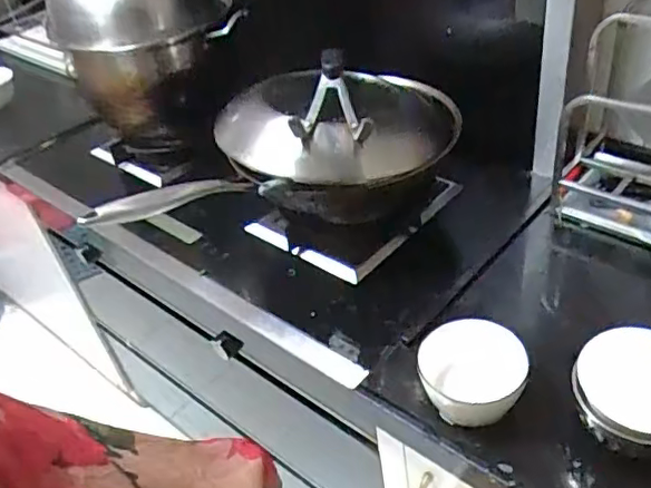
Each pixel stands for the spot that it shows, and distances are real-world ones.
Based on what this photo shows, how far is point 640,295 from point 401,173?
0.363 metres

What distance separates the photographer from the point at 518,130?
0.994 metres

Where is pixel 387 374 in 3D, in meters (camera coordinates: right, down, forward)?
(0.071, 0.150, 0.705)

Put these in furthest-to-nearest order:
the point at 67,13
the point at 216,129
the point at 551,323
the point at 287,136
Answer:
the point at 67,13 > the point at 216,129 > the point at 551,323 > the point at 287,136

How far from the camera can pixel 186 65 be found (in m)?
1.131

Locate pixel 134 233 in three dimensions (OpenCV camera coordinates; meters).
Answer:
(-0.301, -0.017, 1.004)

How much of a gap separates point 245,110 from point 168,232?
0.891 ft

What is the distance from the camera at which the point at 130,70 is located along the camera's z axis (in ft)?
3.576

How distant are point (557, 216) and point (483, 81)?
0.770 feet

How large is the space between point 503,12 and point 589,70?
0.548 feet

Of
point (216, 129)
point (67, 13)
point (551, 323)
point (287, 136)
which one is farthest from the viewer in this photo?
point (67, 13)

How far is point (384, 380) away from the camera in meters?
0.704

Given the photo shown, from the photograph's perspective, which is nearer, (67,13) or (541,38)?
(541,38)

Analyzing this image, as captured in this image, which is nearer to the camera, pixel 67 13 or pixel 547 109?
pixel 547 109

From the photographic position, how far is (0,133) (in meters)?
1.345

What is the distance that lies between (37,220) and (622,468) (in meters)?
1.227

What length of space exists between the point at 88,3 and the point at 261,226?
0.476 meters

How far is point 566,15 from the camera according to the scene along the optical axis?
2.610ft

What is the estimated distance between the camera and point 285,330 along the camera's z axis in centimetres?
79.4

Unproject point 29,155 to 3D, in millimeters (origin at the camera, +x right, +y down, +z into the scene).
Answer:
(-583, -175, 1271)

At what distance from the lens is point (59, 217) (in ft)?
4.313

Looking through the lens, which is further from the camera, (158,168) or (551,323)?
(158,168)

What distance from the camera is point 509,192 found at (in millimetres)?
954
